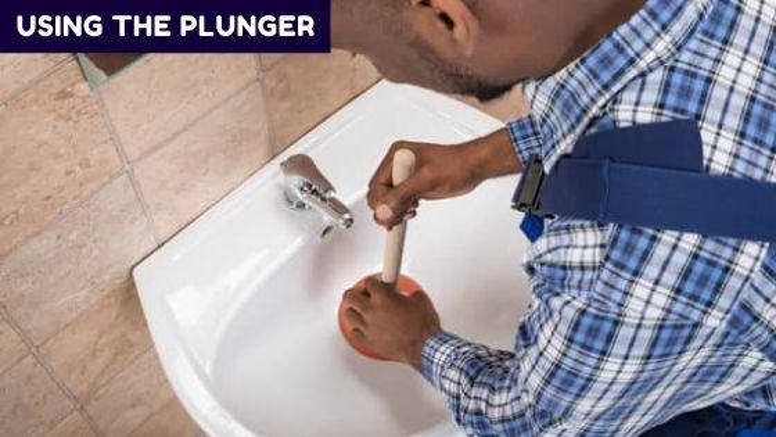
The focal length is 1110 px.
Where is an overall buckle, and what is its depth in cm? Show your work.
Pixel: (531, 189)
Edges: (528, 214), (535, 156)
Size in the image = sqrt((535 - 528)^2 + (214 - 156)^2) = 58 px
True size: about 7.3 cm
Distance = focal length * true size / size in the image = 1110 * 7.3 / 58 = 139.7 cm
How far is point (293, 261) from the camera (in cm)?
158.6
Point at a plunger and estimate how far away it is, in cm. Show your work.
Pixel: (390, 257)
Edges: (362, 354), (412, 154)
Size in the image = sqrt((412 - 362)^2 + (354 - 154)^2) = 206 px
True size: about 28.8 cm
Distance = focal length * true size / size in the image = 1110 * 28.8 / 206 = 155.2 cm
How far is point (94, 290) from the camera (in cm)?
148.8
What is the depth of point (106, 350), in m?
1.582
